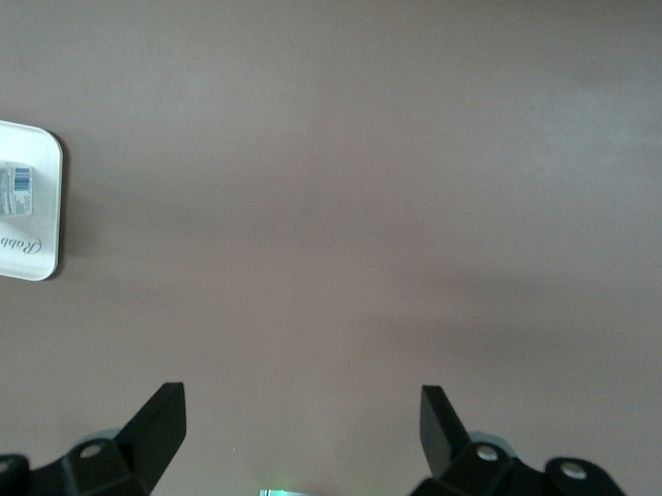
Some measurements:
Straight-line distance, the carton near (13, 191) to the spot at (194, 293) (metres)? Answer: Close to 0.274 metres.
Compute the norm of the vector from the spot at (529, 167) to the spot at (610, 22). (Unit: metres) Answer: Estimated: 0.203 metres.
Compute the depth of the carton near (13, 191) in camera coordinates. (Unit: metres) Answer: 0.535 metres from the camera.
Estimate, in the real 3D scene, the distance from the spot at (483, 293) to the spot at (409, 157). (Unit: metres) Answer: About 0.228 metres, straight-line.
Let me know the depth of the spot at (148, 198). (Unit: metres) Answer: It's 0.565 metres away.
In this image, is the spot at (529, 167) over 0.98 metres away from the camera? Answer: no
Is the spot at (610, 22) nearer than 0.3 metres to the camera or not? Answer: no
